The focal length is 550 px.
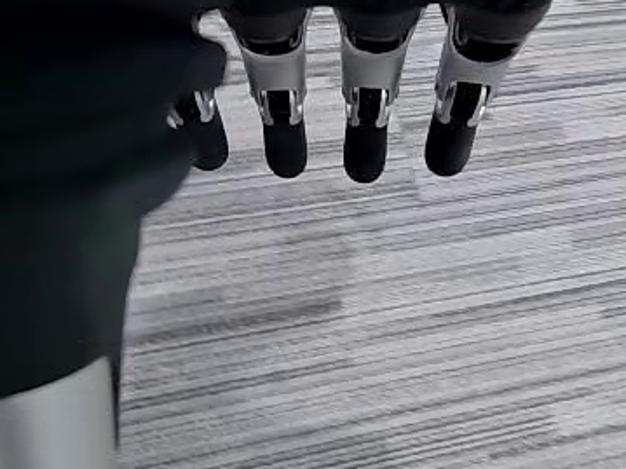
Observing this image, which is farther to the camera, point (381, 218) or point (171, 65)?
point (381, 218)

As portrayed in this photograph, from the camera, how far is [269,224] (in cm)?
65.0

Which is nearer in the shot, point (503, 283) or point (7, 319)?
point (7, 319)

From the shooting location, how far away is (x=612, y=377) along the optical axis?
63.2 centimetres

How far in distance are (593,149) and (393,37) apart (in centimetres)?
72.9

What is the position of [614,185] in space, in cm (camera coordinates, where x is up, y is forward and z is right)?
(6.5, 73.0, 40.4)

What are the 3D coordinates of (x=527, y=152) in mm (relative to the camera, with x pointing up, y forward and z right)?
(108, 732, 286)

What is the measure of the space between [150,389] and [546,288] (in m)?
0.477

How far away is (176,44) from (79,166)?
0.044 feet

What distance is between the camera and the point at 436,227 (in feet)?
2.214

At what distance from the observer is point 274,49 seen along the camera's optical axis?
0.365 ft

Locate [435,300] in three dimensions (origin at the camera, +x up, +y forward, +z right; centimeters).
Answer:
(-7.9, 64.0, 14.5)

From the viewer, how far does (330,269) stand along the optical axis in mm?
639

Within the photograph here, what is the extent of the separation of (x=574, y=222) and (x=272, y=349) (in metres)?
0.421

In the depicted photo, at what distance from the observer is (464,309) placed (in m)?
0.641

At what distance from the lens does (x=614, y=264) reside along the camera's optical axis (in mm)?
687

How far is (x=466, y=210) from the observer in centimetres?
68.9

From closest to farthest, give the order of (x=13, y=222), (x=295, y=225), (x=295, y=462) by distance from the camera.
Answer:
(x=13, y=222), (x=295, y=462), (x=295, y=225)

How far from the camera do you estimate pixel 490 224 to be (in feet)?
2.252

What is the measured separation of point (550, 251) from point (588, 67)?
30.1 centimetres

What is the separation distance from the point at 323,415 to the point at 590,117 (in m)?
0.549

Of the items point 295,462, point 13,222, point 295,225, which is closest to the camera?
point 13,222
